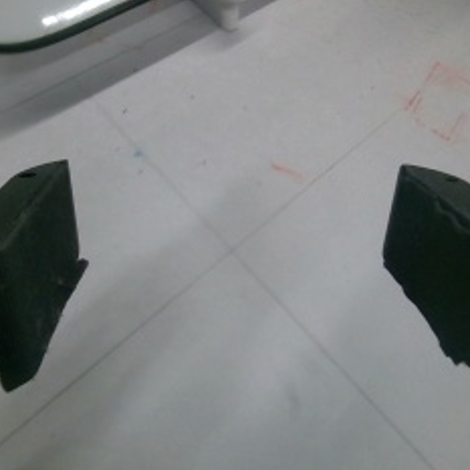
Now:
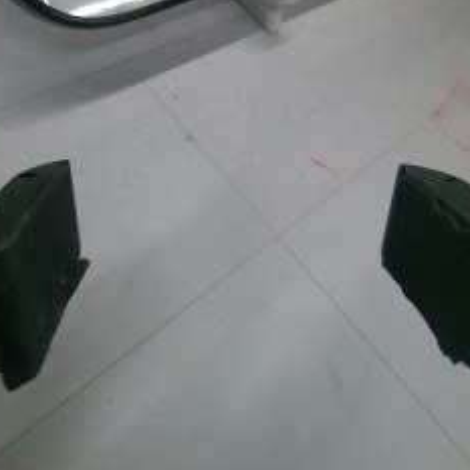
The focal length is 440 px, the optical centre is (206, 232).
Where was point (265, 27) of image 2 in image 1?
[222, 25]
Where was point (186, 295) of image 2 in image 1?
[133, 320]
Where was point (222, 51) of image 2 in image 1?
[175, 56]
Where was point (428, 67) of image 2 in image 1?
[403, 51]
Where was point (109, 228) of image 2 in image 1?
hidden
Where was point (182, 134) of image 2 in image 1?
[131, 149]
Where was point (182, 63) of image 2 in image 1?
[132, 74]
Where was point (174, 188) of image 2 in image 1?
[121, 208]
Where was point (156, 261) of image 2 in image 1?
[101, 287]
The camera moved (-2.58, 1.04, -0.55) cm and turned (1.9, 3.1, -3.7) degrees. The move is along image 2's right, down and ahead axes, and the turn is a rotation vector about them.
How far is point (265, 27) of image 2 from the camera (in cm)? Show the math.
In image 1: (222, 25)
Lens distortion: small
With the camera's turn undone = (222, 25) rotated by (-1.9, -3.1, 3.7) degrees = (211, 43)
Parallax in x = 211 - 265 = -54 px
Pixels from centre = 211 - 206 = 5 px
Depth = (focal length · move right - pixels from centre · move ahead) / parallax = (440 · (-2.58) - 5 · (-0.55)) / (-54) = (-1135.2 - (-2.75)) / (-54) = -1132.45 / (-54) = 21.0 cm
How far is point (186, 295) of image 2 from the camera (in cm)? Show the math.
In image 1: (133, 320)
Lens distortion: small
With the camera's turn undone = (133, 320) rotated by (-1.9, -3.1, 3.7) degrees = (102, 331)
Parallax in x = 102 - 186 = -84 px
Pixels from centre = 102 - 206 = -104 px
Depth = (focal length · move right - pixels from centre · move ahead) / parallax = (440 · (-2.58) - (-104) · (-0.55)) / (-84) = (-1135.2 - 57.2) / (-84) = -1192.4 / (-84) = 14.2 cm
